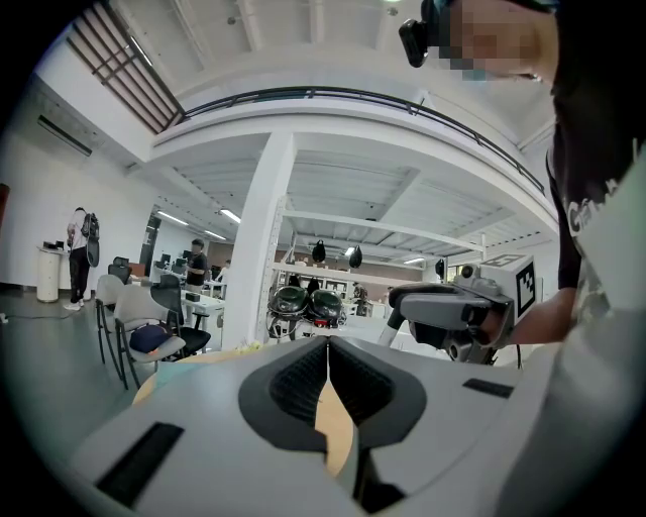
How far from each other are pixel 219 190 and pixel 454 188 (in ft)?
14.230

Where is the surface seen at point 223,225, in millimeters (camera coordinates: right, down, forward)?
(-3289, -1097, 4402)

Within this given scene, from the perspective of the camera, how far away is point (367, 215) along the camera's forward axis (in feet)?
10.349

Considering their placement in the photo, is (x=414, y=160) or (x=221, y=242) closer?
(x=414, y=160)

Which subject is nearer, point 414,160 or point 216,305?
point 414,160

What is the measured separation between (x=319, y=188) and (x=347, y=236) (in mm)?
1357

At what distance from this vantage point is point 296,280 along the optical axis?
67.71 inches

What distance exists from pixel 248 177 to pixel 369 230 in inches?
90.98

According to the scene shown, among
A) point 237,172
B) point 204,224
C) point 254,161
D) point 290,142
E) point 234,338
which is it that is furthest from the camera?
point 204,224

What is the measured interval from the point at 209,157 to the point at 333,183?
1.843 meters

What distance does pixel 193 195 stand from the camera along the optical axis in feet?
8.461

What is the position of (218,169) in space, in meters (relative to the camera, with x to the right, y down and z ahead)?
(-1.798, -1.537, 2.066)

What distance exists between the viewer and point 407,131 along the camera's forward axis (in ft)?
3.807

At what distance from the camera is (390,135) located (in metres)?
1.154

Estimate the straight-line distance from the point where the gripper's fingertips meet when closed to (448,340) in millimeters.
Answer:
184

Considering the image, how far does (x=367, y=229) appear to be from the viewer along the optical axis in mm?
1283

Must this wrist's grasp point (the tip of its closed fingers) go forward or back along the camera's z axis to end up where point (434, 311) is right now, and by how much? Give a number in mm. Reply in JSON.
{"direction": "forward", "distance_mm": 25}

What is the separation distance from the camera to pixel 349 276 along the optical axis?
109.4 centimetres

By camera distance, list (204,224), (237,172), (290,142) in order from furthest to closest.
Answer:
(204,224) > (237,172) > (290,142)

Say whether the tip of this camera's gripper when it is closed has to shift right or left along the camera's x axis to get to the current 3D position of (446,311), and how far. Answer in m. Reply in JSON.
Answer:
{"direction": "right", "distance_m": 0.119}

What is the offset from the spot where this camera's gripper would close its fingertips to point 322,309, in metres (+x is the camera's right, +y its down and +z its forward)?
(-0.021, 0.340, 1.043)

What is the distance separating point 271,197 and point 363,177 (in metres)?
1.553

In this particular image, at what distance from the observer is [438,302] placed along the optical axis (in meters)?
0.133

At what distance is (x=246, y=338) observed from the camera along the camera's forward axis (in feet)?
3.097

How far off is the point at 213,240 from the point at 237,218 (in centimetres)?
219.7

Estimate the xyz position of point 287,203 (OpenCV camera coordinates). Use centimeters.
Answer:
(-76.1, -114.9, 298.4)

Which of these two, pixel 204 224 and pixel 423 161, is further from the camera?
pixel 204 224
